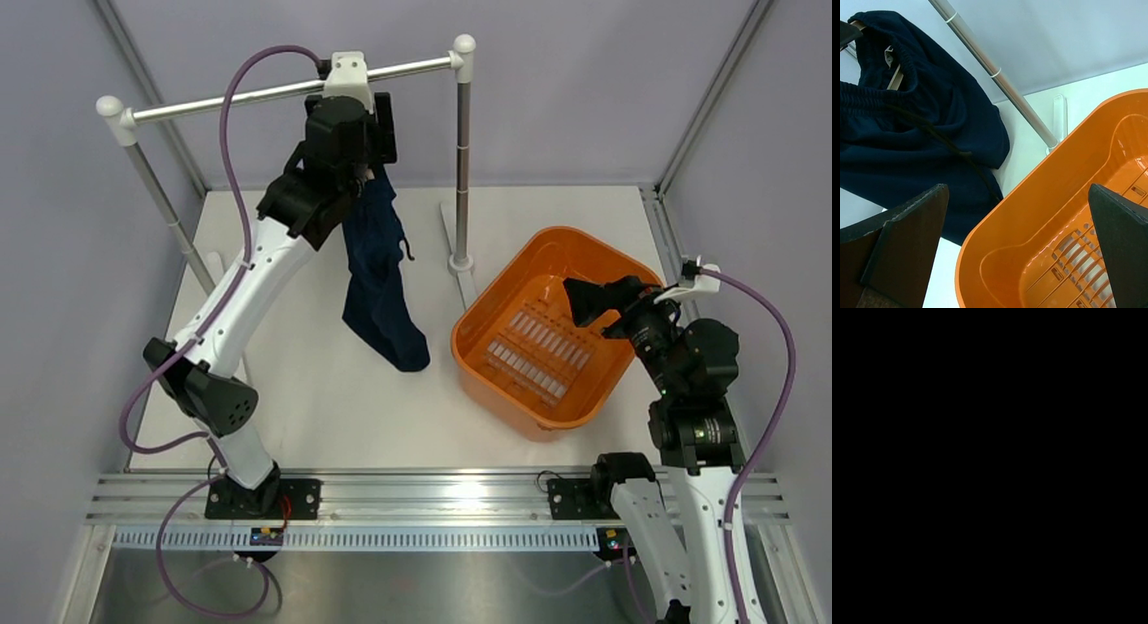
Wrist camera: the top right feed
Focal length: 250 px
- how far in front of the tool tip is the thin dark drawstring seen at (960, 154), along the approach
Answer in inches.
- About 9.3 in
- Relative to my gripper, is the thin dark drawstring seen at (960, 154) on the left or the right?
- Left
